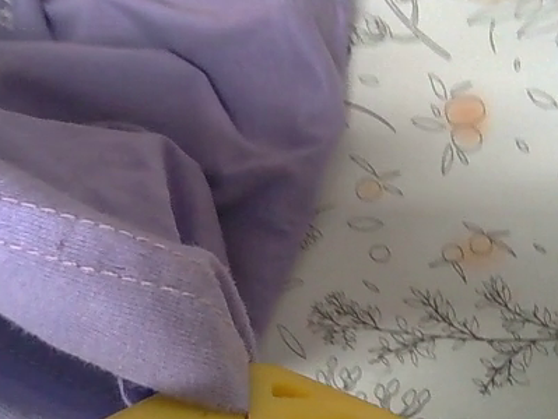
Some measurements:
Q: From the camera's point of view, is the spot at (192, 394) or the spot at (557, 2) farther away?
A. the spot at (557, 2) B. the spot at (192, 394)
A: A
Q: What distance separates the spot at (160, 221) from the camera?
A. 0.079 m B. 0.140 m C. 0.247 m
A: B
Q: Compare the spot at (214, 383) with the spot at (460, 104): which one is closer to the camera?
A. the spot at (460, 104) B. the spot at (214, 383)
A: B
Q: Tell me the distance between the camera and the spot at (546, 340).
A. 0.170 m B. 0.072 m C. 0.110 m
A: A
